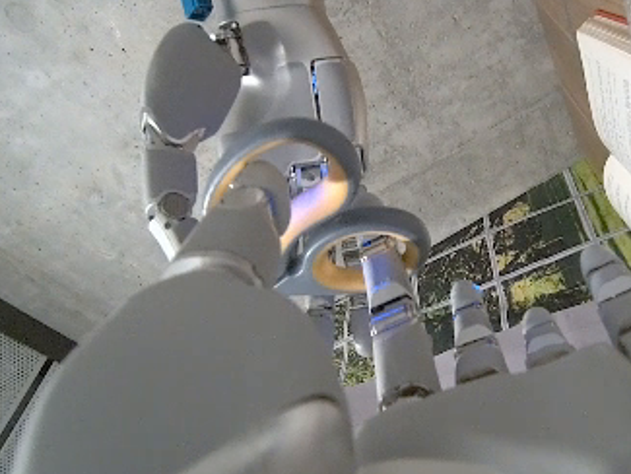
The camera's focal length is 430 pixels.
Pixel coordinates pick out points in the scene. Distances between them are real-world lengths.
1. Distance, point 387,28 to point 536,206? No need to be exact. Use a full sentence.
Taking depth into account, point 387,28 and point 536,206 are 47 cm apart.
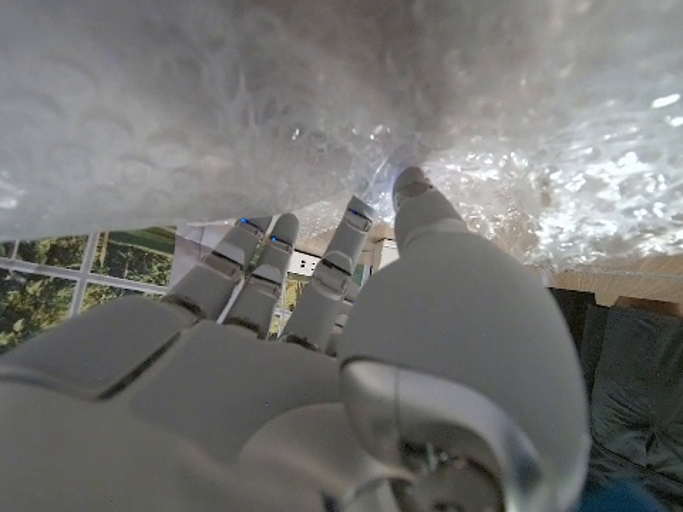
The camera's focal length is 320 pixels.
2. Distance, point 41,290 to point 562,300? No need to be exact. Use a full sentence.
Taking depth into account, point 41,290 and point 562,300 are 170 cm apart.
